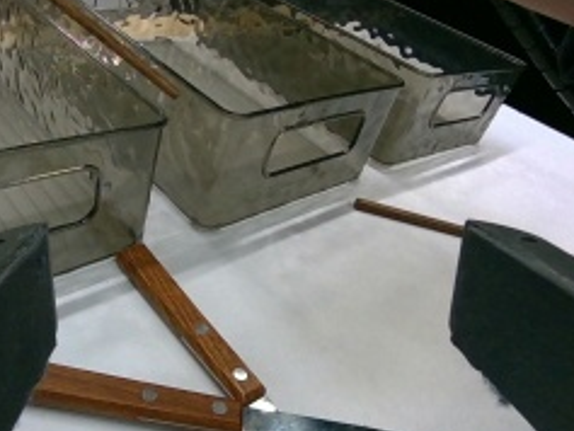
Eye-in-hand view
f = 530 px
(1) Ranking pixel (318, 388) and pixel (134, 76) by distance from the camera, which comes out farther?
Solution: pixel (134, 76)
(2) Ranking pixel (485, 163) and pixel (408, 250) by distance from the camera, which comes out farther?
Solution: pixel (485, 163)
(3) Ranking pixel (400, 13) and pixel (320, 269) by distance from the camera, which comes out farther?
Solution: pixel (400, 13)
(4) What distance separates pixel (219, 76) from the camera?
Solution: 47.4 centimetres
